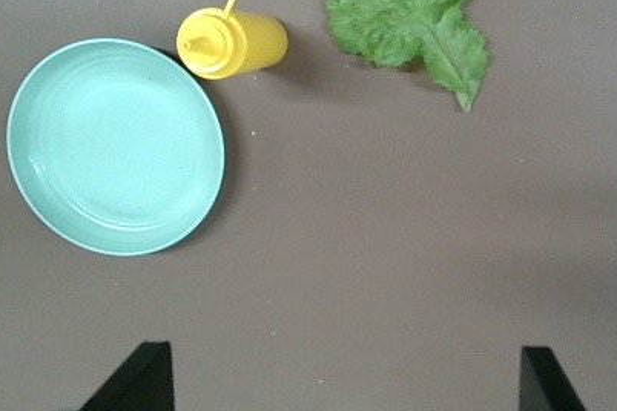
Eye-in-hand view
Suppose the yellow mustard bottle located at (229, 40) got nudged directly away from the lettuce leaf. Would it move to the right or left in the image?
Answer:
left
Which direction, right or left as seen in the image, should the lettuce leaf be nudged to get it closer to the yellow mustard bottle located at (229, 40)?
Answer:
left
